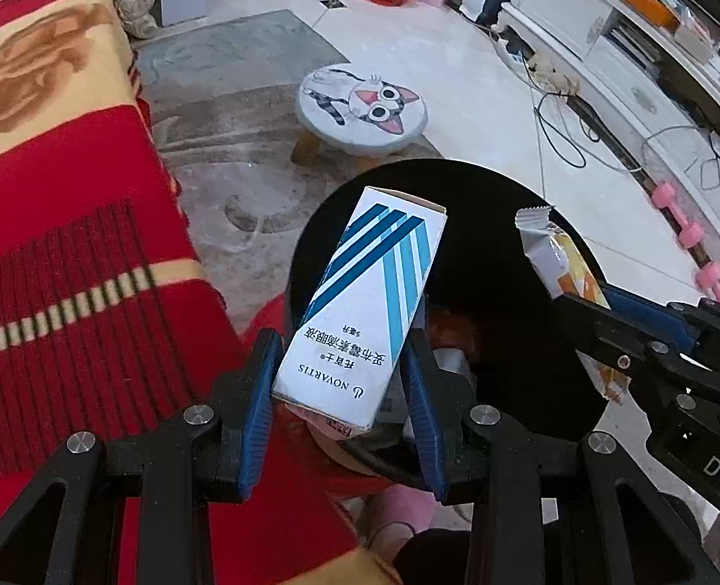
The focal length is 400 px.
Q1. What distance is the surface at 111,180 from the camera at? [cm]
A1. About 17.9 centimetres.

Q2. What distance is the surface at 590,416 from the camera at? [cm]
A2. About 18.5 centimetres.

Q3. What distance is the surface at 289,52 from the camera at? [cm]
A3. About 101.8 centimetres.

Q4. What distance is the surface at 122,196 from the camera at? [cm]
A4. About 17.7 centimetres.

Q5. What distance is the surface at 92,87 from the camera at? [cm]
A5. About 20.6 centimetres.

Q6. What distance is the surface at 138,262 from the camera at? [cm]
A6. About 16.4 centimetres.

